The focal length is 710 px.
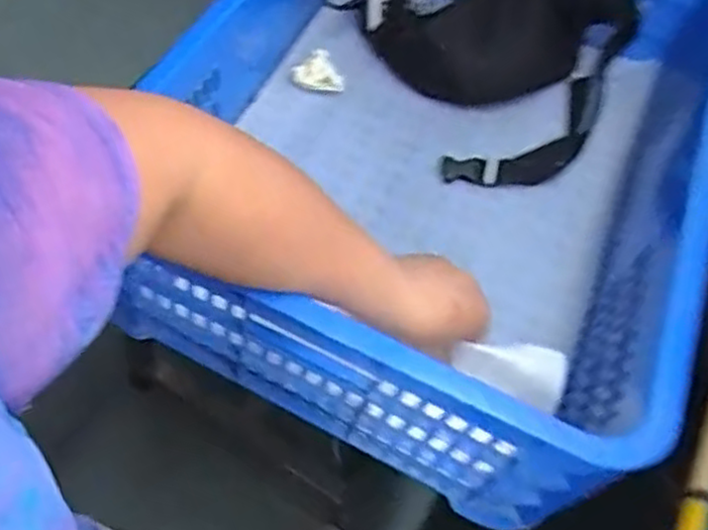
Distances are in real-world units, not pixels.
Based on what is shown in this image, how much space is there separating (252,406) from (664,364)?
716mm

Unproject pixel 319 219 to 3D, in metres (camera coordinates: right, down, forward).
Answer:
(-0.022, -0.027, 0.415)

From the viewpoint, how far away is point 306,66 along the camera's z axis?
2.567ft

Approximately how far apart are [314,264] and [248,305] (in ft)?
0.257

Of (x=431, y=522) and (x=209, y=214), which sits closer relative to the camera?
(x=209, y=214)

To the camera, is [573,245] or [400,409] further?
[573,245]

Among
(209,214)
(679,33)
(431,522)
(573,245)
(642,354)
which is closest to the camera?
(209,214)

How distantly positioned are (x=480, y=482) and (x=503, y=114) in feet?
1.428

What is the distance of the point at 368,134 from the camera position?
2.539 feet

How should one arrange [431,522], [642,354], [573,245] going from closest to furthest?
1. [642,354]
2. [573,245]
3. [431,522]

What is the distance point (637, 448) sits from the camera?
44.3 cm

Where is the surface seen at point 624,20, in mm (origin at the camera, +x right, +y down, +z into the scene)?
(309, -289, 895)

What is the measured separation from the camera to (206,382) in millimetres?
1067

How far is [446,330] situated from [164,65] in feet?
0.978

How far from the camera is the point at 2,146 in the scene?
0.692 feet

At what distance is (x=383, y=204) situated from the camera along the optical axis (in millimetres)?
711

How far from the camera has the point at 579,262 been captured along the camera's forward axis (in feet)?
2.364

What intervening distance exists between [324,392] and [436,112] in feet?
1.307

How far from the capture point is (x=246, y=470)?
3.584 feet

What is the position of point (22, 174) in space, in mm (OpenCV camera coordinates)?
(-108, -29, 215)

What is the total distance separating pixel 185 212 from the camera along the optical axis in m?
0.349

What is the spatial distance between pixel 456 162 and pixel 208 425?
0.576 meters

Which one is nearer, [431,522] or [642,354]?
[642,354]
